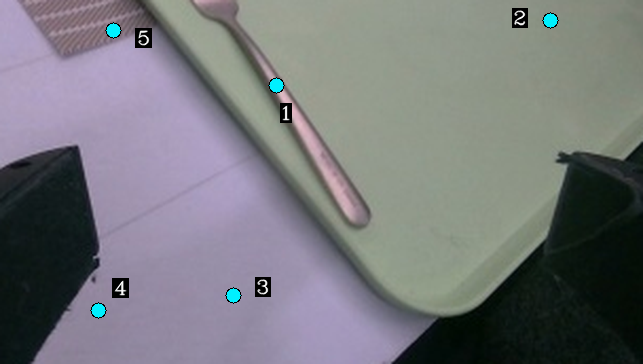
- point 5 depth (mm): 221
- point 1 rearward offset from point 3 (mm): 54
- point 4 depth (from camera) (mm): 155
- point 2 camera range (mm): 334
